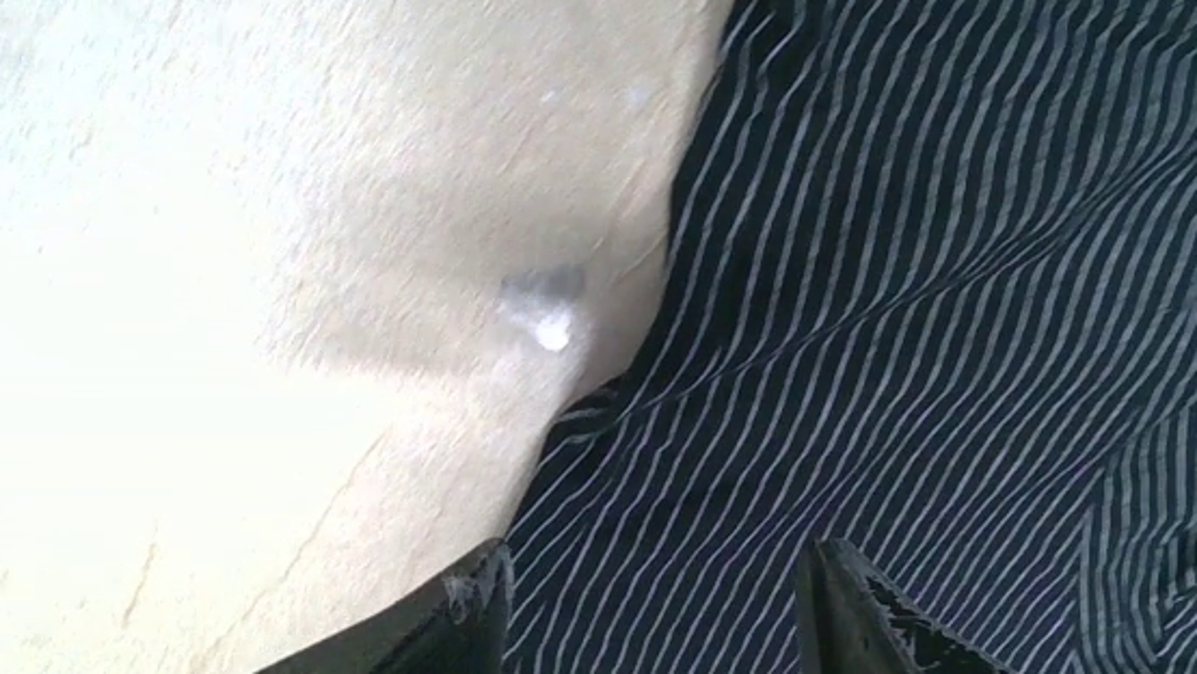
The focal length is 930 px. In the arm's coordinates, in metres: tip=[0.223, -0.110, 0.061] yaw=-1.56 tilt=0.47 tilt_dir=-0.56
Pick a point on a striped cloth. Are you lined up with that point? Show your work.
Striped cloth: pixel (1137, 333)
Going straight down, the gripper lands at: (617, 418)
Gap right in the picture ≈ 0.119 m
Gap up in the picture ≈ 0.011 m
Picture right, in the arm's axes = (cos(yaw), sin(yaw)) = (cos(-1.56), sin(-1.56)) = (0.011, -1.000)
Picture up, in the arm's axes = (-sin(yaw), cos(yaw)) = (1.000, 0.011)
Move = gap right * picture right + gap up * picture up = 0.119 * (0.011, -1.000) + 0.011 * (1.000, 0.011) = (0.012, -0.119) m
Goal = tip + move = (0.223, -0.110) + (0.012, -0.119) = (0.235, -0.229) m
Distance to move = sqrt(0.012^2 + (-0.119)^2) = 0.120 m
Lined up (within 0.02 m)? 0.120 >= 0.02, so no
